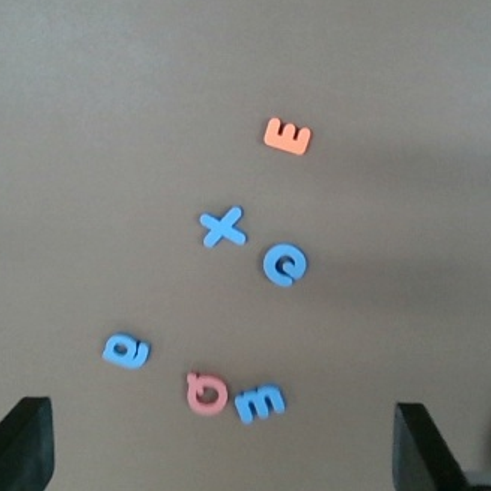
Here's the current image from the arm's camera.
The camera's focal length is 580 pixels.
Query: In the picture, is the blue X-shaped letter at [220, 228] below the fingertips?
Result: No.
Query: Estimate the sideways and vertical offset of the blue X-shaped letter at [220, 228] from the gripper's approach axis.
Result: Move 0.8 inches to the left and 1.0 inches up.
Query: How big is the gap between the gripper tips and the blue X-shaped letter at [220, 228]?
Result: Looks like 11.2 inches.
